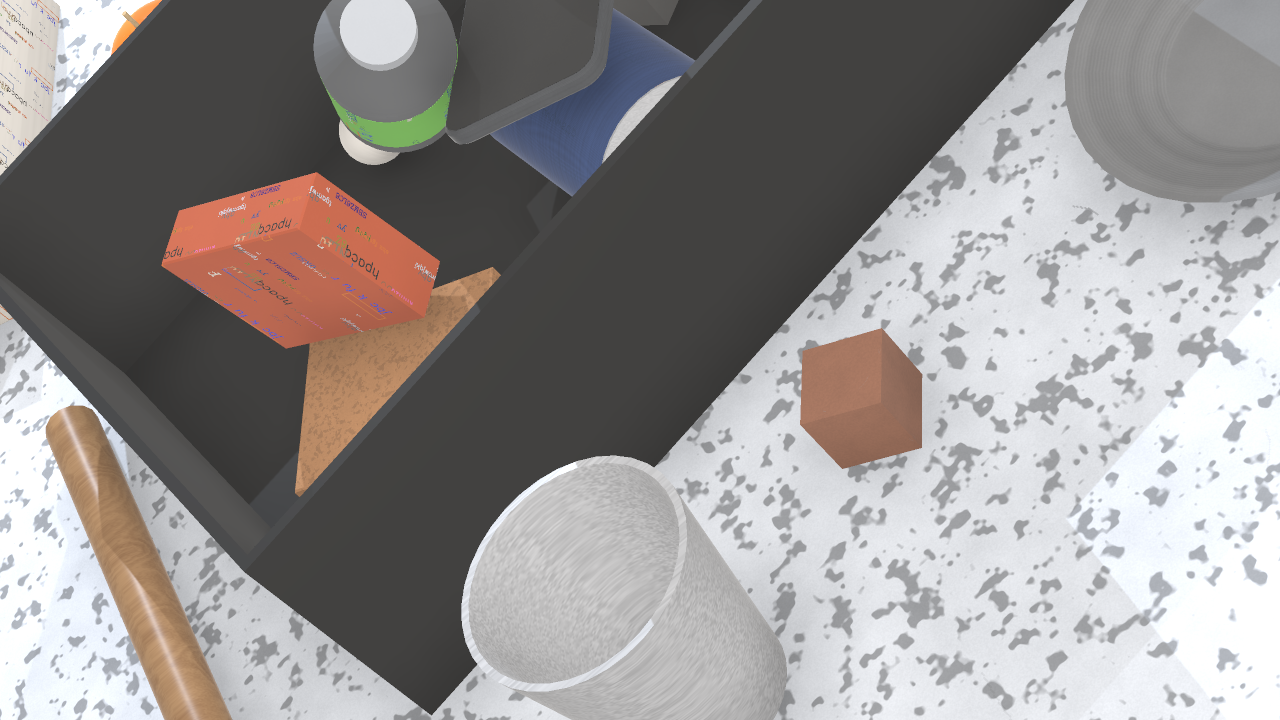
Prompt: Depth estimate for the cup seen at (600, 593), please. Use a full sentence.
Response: The distance from the camera to the cup seen at (600, 593) comes out to 106.0 cm.

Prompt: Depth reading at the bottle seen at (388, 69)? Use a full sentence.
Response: The bottle seen at (388, 69) appears at a camera distance of 115.1 cm.

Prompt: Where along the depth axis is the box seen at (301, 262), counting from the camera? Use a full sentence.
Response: The box seen at (301, 262) has a depth from the camera of 117.1 cm.

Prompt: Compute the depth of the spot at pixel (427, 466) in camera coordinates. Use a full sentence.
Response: The picture puts the spot at pixel (427, 466) at a depth of 107.4 cm.

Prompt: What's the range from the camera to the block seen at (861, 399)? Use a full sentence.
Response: The block seen at (861, 399) lies at roughly 105.5 cm from the camera.

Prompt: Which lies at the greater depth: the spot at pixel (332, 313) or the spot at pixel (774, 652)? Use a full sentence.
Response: Given the spot at pixel (332, 313) and the spot at pixel (774, 652), the farther one from the lens is the spot at pixel (332, 313).

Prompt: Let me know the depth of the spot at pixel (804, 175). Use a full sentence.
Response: The camera sees the spot at pixel (804, 175) at a depth of 111.4 cm.

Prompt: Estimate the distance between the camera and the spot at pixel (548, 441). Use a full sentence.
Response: Relative to the camera, the spot at pixel (548, 441) sits at a depth of 110.2 cm.

